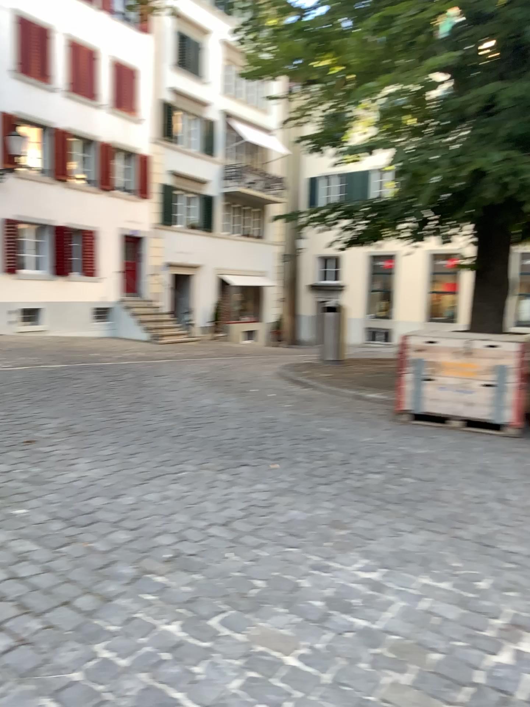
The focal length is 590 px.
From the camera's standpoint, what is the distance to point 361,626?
225cm

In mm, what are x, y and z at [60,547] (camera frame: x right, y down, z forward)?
(-976, 965, 2818)

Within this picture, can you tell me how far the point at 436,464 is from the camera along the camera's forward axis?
4602 mm

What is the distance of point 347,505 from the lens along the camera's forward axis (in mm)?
3576

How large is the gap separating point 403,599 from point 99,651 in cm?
124

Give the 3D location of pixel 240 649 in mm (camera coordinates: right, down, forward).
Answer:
(-84, 1071, 2074)

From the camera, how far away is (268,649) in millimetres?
2086

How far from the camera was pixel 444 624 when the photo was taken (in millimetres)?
2314

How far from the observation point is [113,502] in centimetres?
341

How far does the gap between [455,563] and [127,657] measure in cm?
165

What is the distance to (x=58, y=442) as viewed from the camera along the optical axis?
4.62m

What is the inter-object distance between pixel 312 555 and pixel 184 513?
2.66ft

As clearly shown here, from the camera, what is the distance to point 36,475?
12.6 feet

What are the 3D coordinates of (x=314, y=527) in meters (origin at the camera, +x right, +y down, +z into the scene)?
(0.28, 0.99, 3.20)

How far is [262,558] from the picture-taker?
2.79 meters
